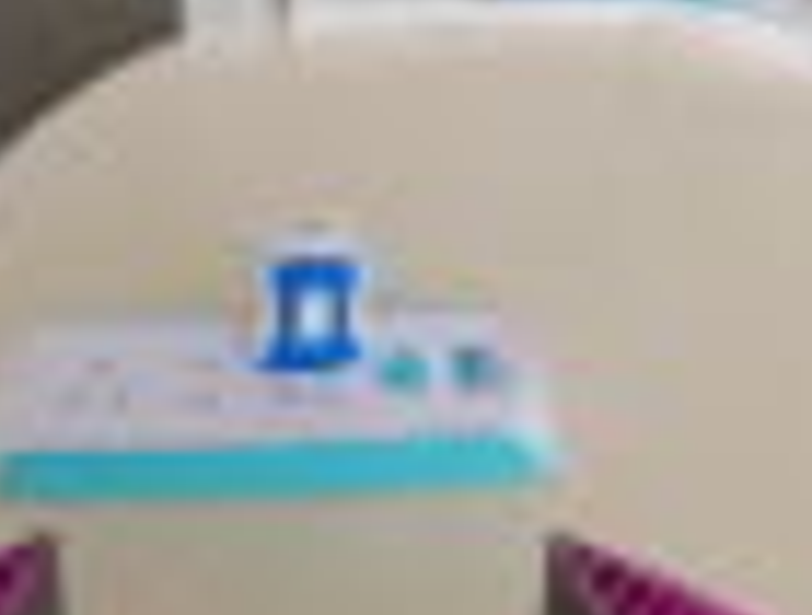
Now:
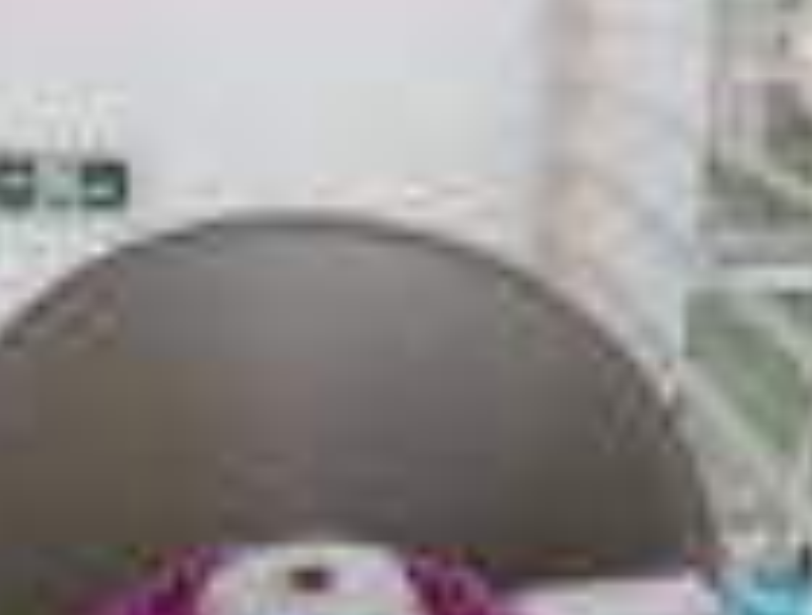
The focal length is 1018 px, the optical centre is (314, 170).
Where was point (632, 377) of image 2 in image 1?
out of view
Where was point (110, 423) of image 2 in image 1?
out of view
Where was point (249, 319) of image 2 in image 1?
out of view
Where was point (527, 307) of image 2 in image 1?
out of view
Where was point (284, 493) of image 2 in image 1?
out of view
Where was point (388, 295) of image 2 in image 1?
out of view
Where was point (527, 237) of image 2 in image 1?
out of view
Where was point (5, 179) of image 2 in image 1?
out of view
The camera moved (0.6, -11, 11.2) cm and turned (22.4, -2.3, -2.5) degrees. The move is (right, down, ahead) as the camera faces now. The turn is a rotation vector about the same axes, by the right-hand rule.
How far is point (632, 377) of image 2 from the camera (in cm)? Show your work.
In image 1: out of view, so can't triangulate
Depth: about 106.8 cm
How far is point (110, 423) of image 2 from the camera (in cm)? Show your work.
In image 1: out of view, so can't triangulate
Depth: about 103.0 cm
